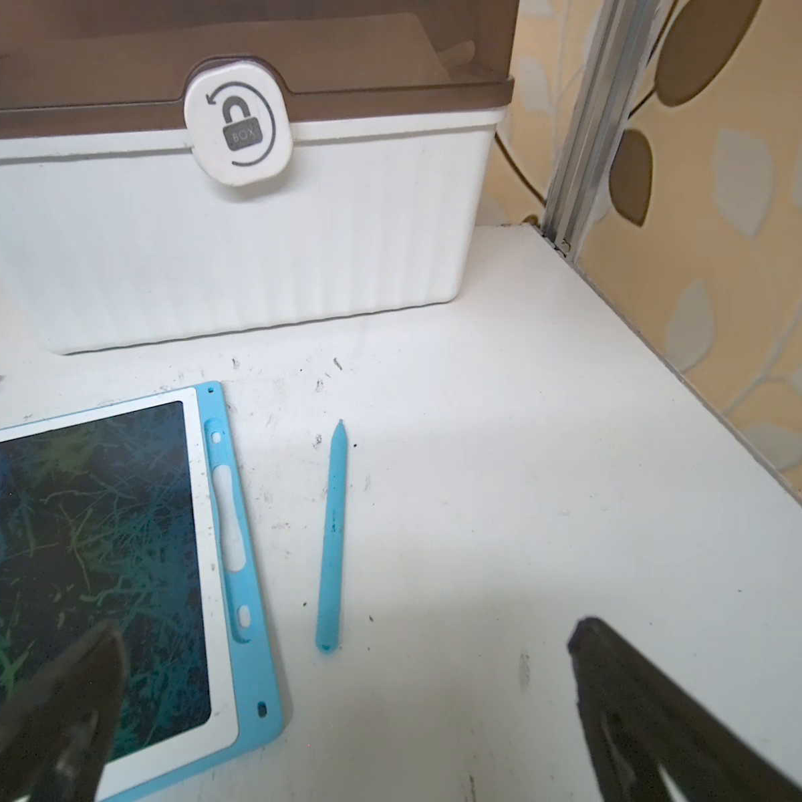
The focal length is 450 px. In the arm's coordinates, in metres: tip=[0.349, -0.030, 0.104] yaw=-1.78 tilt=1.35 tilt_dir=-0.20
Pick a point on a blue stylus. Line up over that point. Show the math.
Blue stylus: pixel (330, 572)
Going straight down, the gripper lands at: (341, 772)
Gap right in the picture ≈ -0.006 m
Gap up in the picture ≈ 0.065 m
Picture right, in the arm's axes = (cos(yaw), sin(yaw)) = (cos(-1.78), sin(-1.78)) = (-0.208, -0.978)
Picture up, in the arm's axes = (-sin(yaw), cos(yaw)) = (0.978, -0.208)
Move = gap right · picture right + gap up · picture up = -0.006 · (-0.208, -0.978) + 0.065 · (0.978, -0.208) = (0.065, -0.008) m
Goal = tip + move = (0.349, -0.030) + (0.065, -0.008) = (0.414, -0.038) m
Distance to move = √(0.065² + (-0.008)²) = 0.065 m
Already lined up (within 0.02 m)? 0.065 ≥ 0.02, so no
